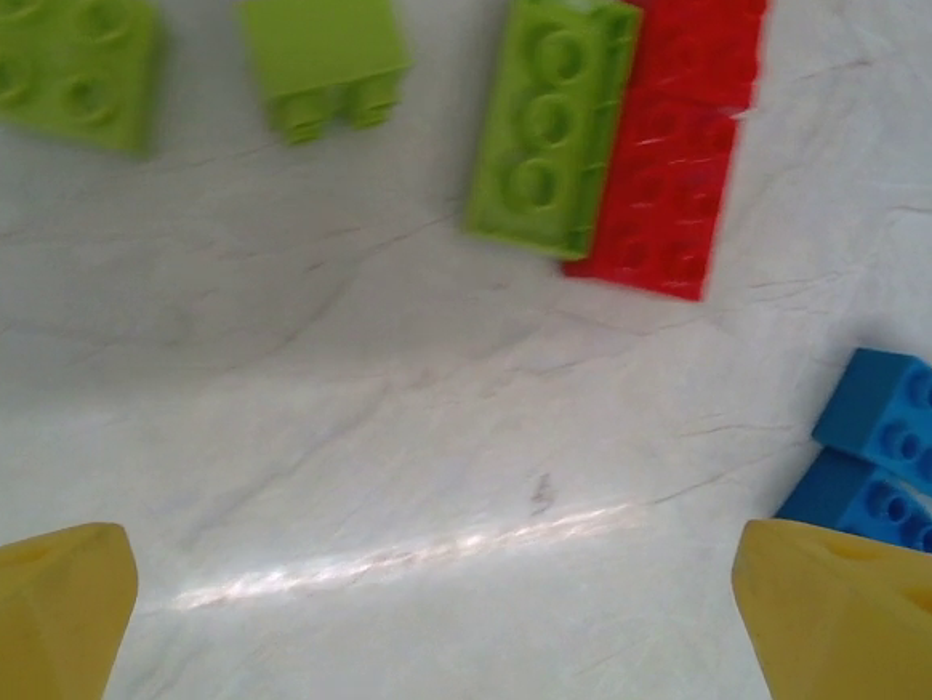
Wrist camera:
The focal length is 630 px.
If one sentence says the red lego near (699, 44) is not left of centre and another says the red lego near (699, 44) is not right of centre, which sentence is correct, the first or the second?
the first
If I slice the image with a vertical cut through the gripper, which piece, right or left, would contain the red lego near (699, 44)?
right
